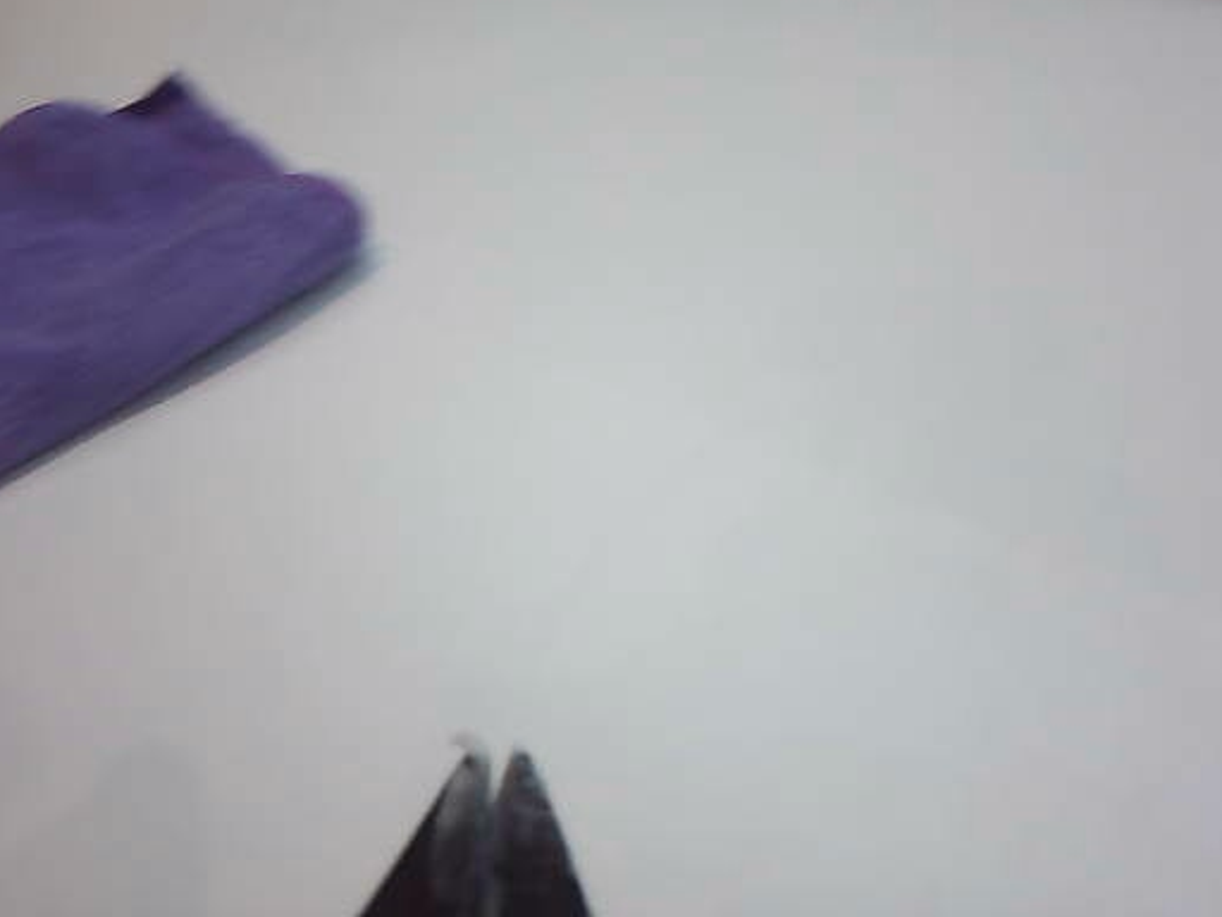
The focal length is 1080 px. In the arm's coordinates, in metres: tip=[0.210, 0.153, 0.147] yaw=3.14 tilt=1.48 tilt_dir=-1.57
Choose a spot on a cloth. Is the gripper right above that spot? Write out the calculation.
Cloth: pixel (53, 282)
Where the gripper would land: below the image
Offset right in the image ≈ -0.176 m
Offset up in the image ≈ 0.233 m
Image right, in the arm's axes = (cos(yaw), sin(yaw)) = (cos(3.14), sin(3.14)) = (-1.000, 0.002)
Image up, in the arm's axes = (-sin(yaw), cos(yaw)) = (-0.002, -1.000)
Move = offset right × image right + offset up × image up = -0.176 × (-1.000, 0.002) + 0.233 × (-0.002, -1.000) = (0.176, -0.233) m
New position = tip + move = (0.210, 0.153) + (0.176, -0.233) = (0.386, -0.080) m
Length of the move = √(0.176² + (-0.233)²) = 0.292 m
Lined up (within 0.02 m)? 0.292 ≥ 0.02, so no
